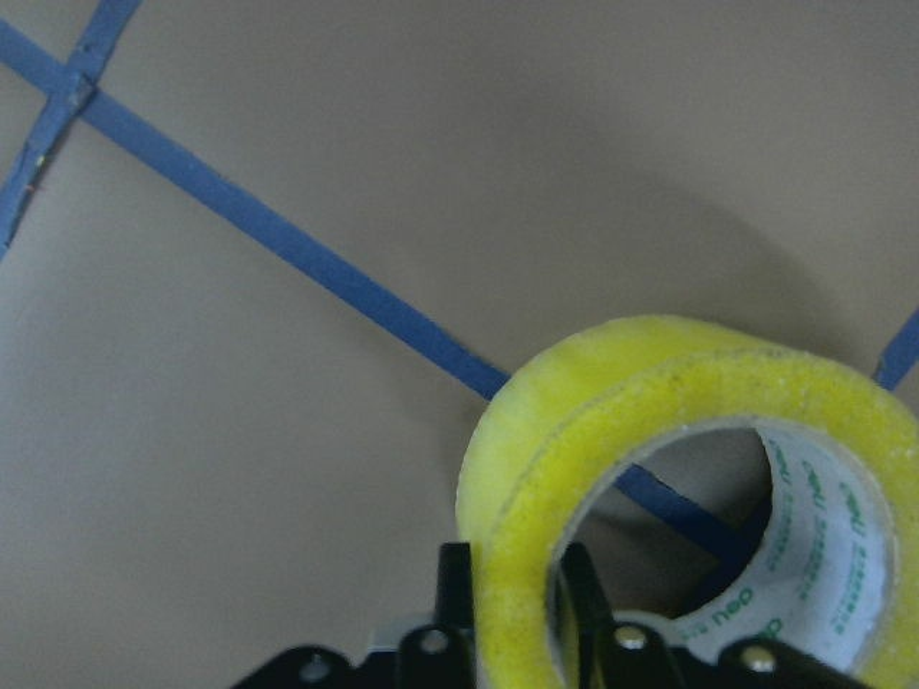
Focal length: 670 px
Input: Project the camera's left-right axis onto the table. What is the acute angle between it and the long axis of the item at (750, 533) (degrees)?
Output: 58°
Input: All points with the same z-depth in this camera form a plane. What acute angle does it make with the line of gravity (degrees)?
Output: 81°
